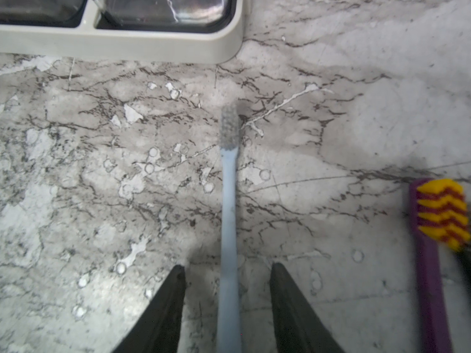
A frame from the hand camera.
Q: Work out how much the end effector should move sideways and vertically to point at the light-blue toothbrush. Give it in cm. Count right and down as positive.
A: [+0.1, +1.5]
Q: Range to the light-blue toothbrush, in cm?
A: 9.2
